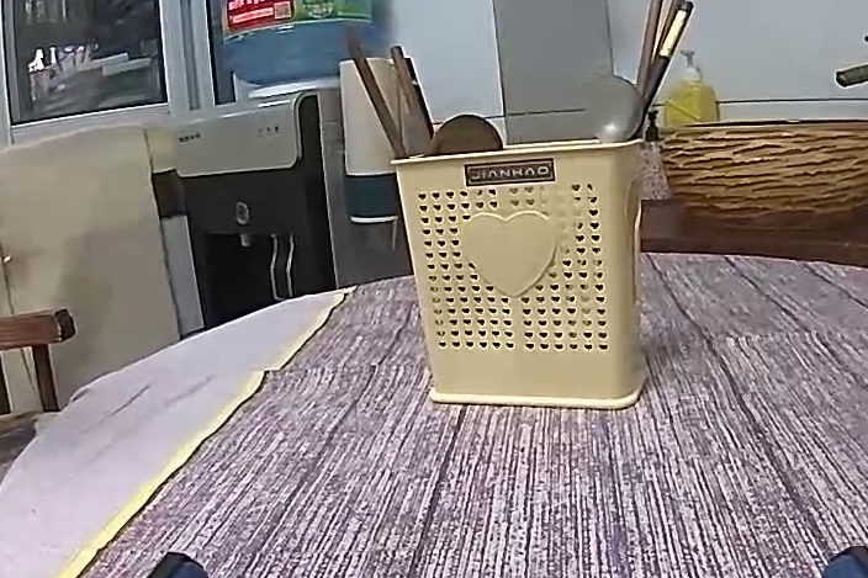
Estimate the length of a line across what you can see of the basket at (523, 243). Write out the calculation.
Actual span ≈ 13.2 cm
Edge pixels: (416, 276), (635, 274)
Apparent span = √((635 − 416)² + (276 − 274)²) = 219 px
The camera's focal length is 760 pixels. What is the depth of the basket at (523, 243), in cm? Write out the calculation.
Depth = focal length × actual span / apparent span = 760 × 13.2 / 219 = 45.8 cm
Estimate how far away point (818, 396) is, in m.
0.425
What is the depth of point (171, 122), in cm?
115.6
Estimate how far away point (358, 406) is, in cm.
48.2
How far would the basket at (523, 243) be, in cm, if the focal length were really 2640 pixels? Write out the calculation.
Depth = focal length × actual span / apparent span = 2640 × 13.2 / 219 = 159.1 cm
